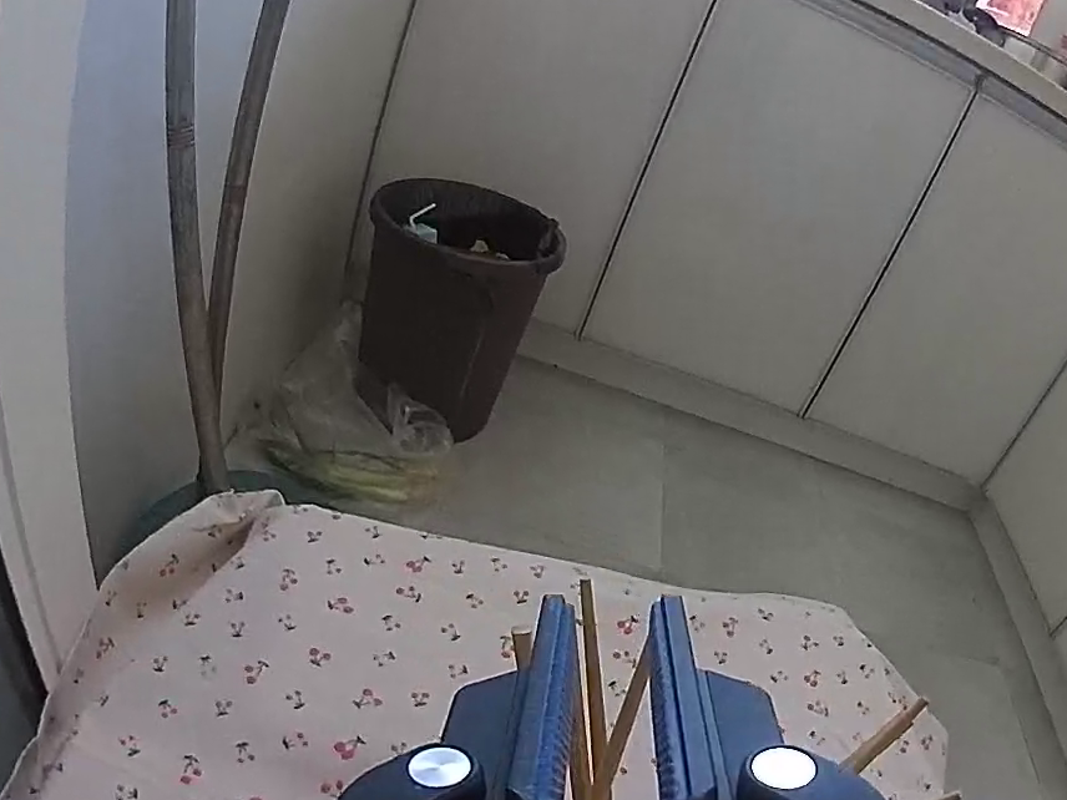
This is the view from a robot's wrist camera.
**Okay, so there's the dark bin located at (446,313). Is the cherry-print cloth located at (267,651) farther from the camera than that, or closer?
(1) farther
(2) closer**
2

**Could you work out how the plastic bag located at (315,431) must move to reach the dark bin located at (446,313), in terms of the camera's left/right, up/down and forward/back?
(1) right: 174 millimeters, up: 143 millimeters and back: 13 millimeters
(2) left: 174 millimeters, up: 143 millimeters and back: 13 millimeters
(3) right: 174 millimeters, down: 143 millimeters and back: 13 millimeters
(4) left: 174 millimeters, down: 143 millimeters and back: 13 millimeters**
1

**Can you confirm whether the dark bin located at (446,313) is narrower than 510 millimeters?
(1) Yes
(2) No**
1

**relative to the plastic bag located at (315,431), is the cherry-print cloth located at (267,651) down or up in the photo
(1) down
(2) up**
1

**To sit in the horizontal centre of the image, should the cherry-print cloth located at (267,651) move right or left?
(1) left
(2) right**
2

